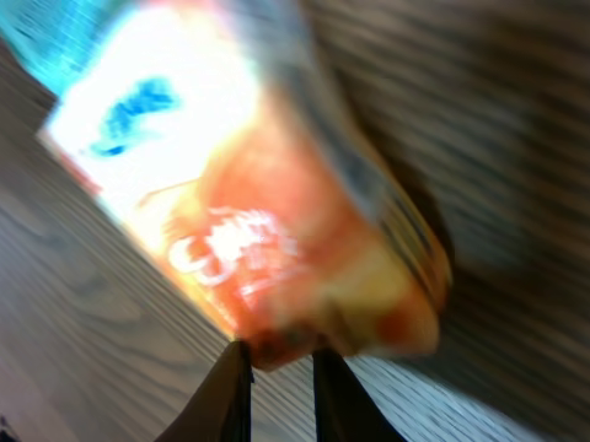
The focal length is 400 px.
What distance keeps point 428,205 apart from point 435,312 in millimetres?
24

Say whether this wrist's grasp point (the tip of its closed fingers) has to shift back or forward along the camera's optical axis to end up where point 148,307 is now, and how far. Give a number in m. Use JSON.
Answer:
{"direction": "forward", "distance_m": 0.060}

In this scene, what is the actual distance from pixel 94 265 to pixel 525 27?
17.1 centimetres

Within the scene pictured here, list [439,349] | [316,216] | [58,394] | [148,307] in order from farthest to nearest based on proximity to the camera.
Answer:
[58,394]
[148,307]
[439,349]
[316,216]

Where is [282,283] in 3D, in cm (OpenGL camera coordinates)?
(-0.2, -1.2, -7.5)

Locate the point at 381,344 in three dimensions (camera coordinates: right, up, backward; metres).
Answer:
(0.017, -0.024, -0.076)

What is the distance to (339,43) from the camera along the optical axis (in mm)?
90

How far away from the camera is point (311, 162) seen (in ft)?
0.224

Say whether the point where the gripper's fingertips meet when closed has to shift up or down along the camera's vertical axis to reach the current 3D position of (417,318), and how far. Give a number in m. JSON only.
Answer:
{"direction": "up", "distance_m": 0.017}

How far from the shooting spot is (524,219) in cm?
7.8

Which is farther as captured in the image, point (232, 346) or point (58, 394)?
point (58, 394)

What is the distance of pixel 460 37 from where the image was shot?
0.076 metres

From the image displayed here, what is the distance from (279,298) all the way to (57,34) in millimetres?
81

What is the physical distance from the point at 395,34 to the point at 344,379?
0.229 feet

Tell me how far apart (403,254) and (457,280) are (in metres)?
0.023

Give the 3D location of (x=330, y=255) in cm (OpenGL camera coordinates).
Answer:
(0.6, -0.6, -7.1)

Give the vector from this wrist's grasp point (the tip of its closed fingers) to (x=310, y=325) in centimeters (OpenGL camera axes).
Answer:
(0.3, 1.4, 1.7)

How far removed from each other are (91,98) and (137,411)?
0.153 m

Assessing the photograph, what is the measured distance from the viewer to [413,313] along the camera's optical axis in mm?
72

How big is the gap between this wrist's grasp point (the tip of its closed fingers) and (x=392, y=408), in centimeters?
3.1

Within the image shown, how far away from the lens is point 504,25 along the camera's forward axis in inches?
2.85

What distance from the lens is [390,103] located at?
0.284ft

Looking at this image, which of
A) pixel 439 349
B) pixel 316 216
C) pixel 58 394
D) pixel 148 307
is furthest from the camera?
pixel 58 394

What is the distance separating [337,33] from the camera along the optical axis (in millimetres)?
89

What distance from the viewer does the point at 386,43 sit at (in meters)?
0.084

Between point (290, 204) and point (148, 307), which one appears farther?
point (148, 307)

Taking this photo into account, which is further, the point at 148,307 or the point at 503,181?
the point at 148,307
